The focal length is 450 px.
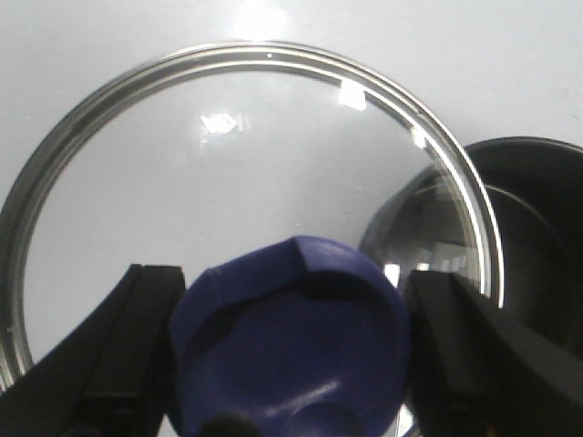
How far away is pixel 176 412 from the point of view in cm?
9.0

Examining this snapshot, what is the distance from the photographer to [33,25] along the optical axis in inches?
12.74

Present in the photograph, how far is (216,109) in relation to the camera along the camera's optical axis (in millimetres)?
320

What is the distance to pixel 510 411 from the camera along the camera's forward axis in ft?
0.257

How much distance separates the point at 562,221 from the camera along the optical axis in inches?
11.11

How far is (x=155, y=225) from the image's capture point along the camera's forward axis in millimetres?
311

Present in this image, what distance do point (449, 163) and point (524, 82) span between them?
179 millimetres

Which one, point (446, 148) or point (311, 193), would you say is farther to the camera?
point (311, 193)

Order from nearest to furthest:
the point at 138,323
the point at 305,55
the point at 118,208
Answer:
1. the point at 138,323
2. the point at 305,55
3. the point at 118,208

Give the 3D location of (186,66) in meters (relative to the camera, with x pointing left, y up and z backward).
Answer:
(0.039, 0.048, -0.164)

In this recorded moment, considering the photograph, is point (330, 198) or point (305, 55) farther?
point (330, 198)

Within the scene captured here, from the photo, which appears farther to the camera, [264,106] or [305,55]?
[264,106]

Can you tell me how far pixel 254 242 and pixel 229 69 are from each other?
16.1cm

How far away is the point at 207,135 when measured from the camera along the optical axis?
31.8 cm

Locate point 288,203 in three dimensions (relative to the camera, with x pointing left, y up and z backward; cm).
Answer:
(0.3, -0.4, -31.3)

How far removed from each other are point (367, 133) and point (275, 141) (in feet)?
0.216

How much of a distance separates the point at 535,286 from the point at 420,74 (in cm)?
16.7

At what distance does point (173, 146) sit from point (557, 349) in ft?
0.913

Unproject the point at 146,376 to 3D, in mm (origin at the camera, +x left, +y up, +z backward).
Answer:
(26, -31, -79)

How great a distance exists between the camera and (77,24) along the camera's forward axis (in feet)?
1.065

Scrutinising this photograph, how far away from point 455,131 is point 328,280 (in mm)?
259

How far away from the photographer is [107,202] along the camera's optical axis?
31.2 centimetres

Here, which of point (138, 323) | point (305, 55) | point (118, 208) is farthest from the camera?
point (118, 208)
